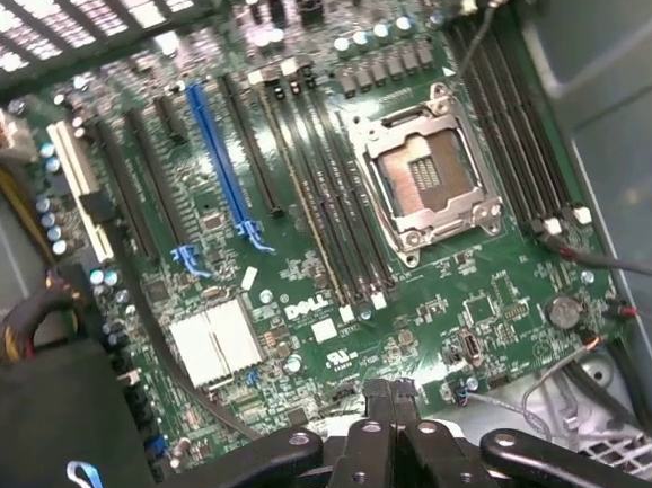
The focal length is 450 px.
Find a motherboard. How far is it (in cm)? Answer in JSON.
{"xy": [332, 186], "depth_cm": 27.7}
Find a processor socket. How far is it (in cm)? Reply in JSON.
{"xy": [426, 179], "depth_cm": 28.1}
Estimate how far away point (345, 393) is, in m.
0.27
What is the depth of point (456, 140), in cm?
28.1
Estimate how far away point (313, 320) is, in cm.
28.0
